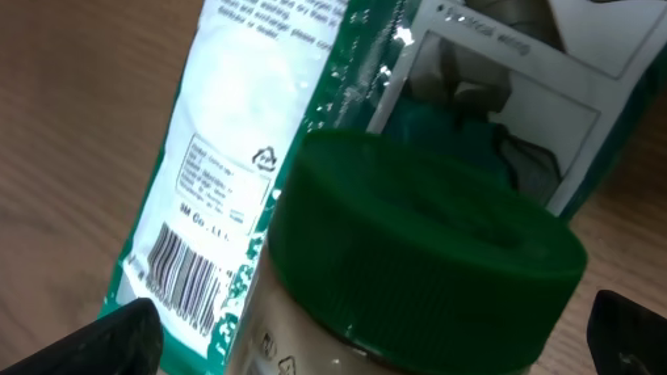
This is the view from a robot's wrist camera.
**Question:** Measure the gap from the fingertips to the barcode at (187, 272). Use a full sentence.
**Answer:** The gap from the gripper tips to the barcode at (187, 272) is around 9.1 centimetres.

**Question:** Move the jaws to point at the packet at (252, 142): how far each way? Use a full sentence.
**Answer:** Before approaching the packet at (252, 142), the arm must first move 3.8 centimetres left and 2.4 centimetres up.

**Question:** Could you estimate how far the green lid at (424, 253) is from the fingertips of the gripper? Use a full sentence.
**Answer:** The green lid at (424, 253) sits 3.8 centimetres from the gripper's fingertips.

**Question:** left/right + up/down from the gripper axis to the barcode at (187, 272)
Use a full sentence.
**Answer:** The sideways and vertical offset from the gripper's axis to the barcode at (187, 272) is 6.7 centimetres left and 2.6 centimetres down.

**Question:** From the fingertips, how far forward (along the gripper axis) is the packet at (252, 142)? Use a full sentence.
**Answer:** The packet at (252, 142) lies ahead of the gripper tips, along the gripper axis, by 6.1 centimetres.

